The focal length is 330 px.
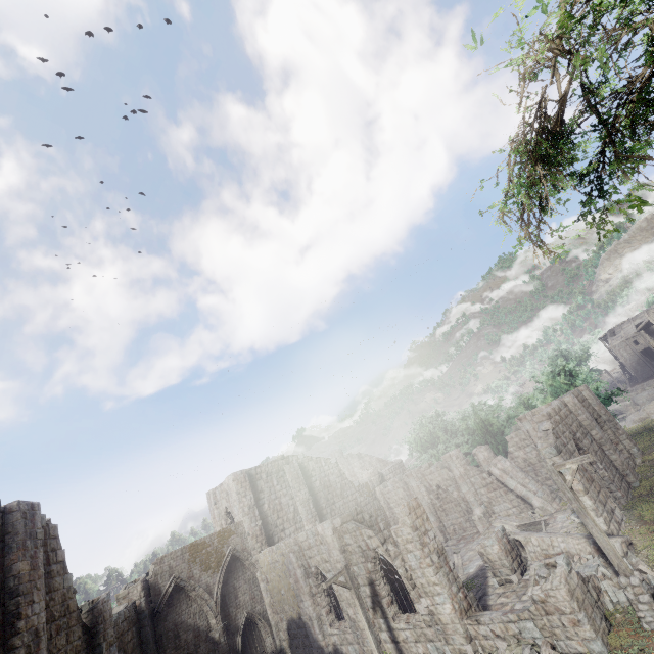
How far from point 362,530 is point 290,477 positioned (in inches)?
530

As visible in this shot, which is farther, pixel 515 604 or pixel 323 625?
pixel 323 625

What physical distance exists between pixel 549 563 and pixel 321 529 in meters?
11.2

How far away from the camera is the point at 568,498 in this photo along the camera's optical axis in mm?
11367

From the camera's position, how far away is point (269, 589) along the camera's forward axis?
2280 cm

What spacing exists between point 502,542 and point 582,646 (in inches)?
275

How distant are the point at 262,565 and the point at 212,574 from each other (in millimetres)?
3569

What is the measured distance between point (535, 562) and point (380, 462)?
28.8 meters

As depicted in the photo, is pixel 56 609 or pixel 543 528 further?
pixel 543 528

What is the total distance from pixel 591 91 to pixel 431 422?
47.9 metres

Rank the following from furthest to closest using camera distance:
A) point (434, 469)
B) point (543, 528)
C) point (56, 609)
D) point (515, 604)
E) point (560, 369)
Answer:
point (560, 369)
point (434, 469)
point (543, 528)
point (515, 604)
point (56, 609)

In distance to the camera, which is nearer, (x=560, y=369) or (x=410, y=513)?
(x=410, y=513)

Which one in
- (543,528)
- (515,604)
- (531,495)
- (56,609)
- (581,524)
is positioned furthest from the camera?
(531,495)

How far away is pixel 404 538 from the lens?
14602mm

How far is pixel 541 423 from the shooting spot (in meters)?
18.9

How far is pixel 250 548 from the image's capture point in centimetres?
2408

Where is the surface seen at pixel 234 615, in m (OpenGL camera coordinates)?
(-6.00, -18.72, -21.20)

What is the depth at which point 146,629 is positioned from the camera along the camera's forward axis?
17781 mm

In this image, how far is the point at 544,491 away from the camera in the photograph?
77.0 ft

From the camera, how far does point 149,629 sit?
58.6 feet

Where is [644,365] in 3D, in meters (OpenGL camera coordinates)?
(59.19, -7.15, -61.00)

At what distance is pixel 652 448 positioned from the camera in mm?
24172

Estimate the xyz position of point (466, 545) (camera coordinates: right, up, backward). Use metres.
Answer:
(10.54, -16.48, -24.70)
